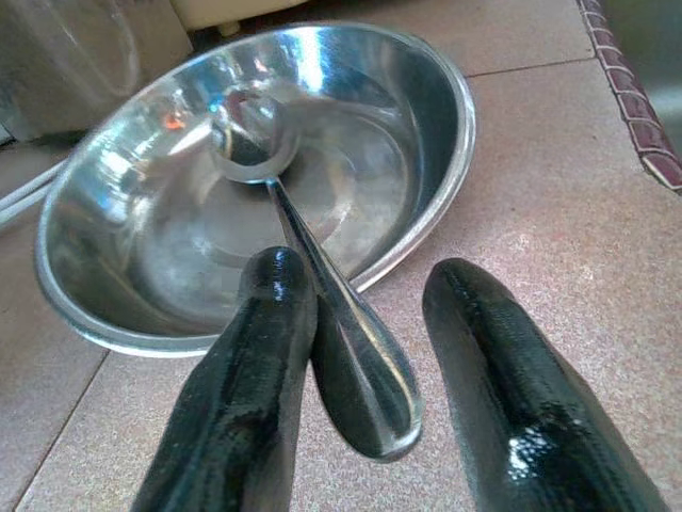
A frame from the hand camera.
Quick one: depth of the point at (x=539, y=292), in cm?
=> Roughly 13.6cm
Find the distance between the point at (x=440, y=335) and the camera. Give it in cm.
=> Roughly 9.1cm
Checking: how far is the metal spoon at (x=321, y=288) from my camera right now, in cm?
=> Roughly 10.3cm
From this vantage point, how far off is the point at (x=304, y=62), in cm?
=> Roughly 20.6cm
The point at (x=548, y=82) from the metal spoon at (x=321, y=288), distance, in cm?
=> Roughly 16.7cm
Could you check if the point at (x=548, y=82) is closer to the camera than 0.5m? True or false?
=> True
